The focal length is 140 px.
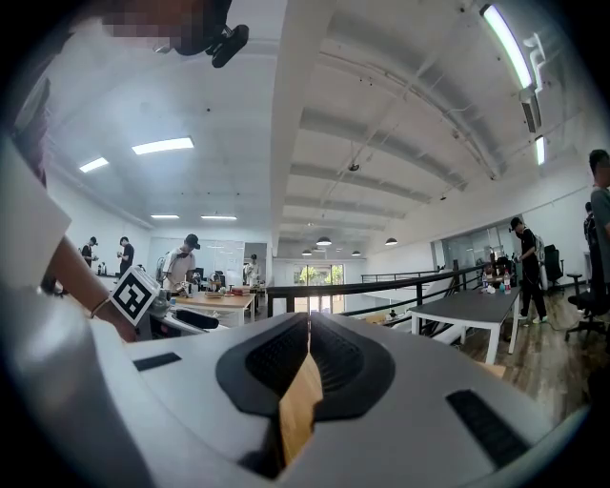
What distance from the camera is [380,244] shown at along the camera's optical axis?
738.8cm

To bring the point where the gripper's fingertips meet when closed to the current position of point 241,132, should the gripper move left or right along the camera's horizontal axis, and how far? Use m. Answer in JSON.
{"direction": "left", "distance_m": 1.312}

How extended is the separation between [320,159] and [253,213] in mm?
3666

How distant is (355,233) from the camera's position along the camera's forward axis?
7.486m

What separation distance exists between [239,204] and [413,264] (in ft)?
25.627

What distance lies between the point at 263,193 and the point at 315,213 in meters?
2.324

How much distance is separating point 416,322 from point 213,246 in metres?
6.227

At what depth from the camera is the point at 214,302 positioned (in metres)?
1.490

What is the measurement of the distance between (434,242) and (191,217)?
10347mm

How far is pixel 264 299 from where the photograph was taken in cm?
511.3

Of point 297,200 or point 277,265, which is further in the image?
point 277,265

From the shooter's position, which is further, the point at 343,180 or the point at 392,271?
the point at 392,271

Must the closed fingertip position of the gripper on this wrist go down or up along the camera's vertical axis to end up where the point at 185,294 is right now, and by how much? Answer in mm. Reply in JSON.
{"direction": "down", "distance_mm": 653}

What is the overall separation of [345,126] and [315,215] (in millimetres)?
4155

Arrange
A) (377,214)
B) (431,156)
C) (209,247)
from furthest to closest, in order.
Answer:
(377,214) → (209,247) → (431,156)

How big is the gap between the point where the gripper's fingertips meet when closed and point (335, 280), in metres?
7.156

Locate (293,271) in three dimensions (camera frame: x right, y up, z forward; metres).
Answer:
(-0.715, -1.344, 6.653)

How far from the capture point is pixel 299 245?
7025 mm

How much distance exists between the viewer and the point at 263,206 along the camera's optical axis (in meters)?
5.434

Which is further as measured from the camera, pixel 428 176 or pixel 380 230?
pixel 380 230

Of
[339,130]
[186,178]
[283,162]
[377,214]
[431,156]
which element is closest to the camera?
[283,162]

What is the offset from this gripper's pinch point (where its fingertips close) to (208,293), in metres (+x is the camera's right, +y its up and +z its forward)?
(-1.415, -0.667, 1.644)

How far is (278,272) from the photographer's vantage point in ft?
21.213

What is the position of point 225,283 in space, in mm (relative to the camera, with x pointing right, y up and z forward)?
(-3138, -1556, 4919)

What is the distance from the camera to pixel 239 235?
544.4 cm

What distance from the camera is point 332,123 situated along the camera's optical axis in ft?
7.310

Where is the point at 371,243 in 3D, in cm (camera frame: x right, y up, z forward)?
(367.1, -5.9, 803.6)
